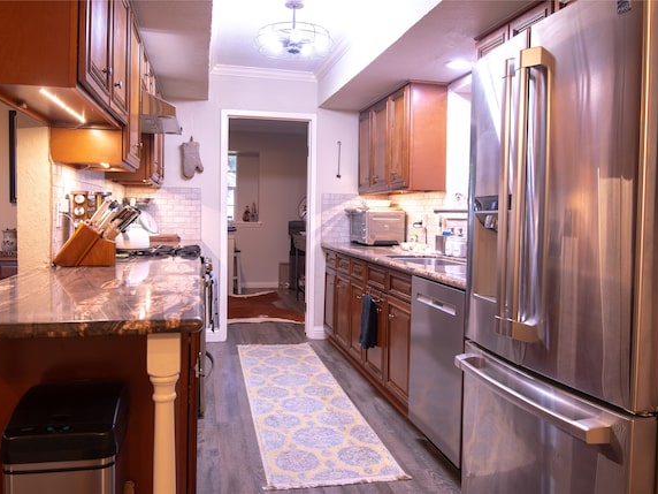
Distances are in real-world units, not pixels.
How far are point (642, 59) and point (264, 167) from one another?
738 cm

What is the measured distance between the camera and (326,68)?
4669mm

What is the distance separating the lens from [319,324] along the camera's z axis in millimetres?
5171

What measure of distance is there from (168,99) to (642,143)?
13.8 ft

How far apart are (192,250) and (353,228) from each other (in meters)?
1.82

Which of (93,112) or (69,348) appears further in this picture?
(93,112)

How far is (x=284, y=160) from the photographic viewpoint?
337 inches

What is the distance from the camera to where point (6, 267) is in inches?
138

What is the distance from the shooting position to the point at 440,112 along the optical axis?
13.2ft

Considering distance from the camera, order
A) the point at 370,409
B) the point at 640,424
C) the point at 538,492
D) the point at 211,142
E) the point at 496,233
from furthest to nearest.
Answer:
1. the point at 211,142
2. the point at 370,409
3. the point at 496,233
4. the point at 538,492
5. the point at 640,424

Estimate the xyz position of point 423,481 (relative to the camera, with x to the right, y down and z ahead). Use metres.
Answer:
(0.42, 1.05, 2.39)

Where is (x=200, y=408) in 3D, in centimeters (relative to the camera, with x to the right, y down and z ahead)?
(-76, 95, 311)

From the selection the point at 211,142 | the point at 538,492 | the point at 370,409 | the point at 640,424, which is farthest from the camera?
the point at 211,142

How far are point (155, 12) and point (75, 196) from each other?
104cm

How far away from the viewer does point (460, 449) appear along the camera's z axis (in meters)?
2.34

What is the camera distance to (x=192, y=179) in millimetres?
4795

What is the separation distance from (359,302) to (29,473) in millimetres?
2877

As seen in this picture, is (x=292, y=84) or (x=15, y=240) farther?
(x=292, y=84)

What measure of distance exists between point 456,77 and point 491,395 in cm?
263

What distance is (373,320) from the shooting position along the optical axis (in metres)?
3.50

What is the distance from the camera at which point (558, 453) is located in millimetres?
1582

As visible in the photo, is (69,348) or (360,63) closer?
(69,348)

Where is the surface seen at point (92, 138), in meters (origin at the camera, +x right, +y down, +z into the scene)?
(-1.10, -0.51, 2.44)
